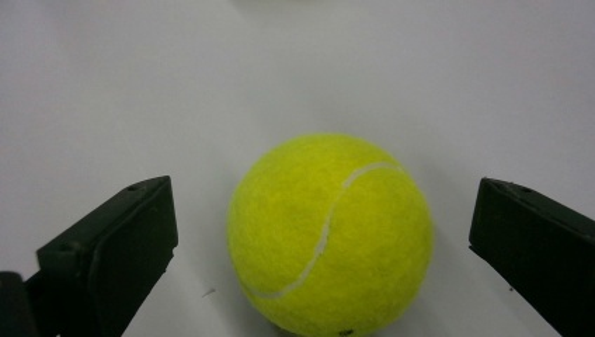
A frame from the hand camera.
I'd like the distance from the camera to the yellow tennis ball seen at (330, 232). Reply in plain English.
The yellow tennis ball seen at (330, 232) sits about 76 millimetres away.

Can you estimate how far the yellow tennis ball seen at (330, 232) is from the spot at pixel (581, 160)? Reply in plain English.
approx 154 millimetres

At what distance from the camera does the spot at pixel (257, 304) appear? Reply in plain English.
Depth: 90 millimetres.

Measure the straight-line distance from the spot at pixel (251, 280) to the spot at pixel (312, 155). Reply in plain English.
About 39 millimetres.

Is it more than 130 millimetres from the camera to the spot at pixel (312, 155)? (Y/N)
N

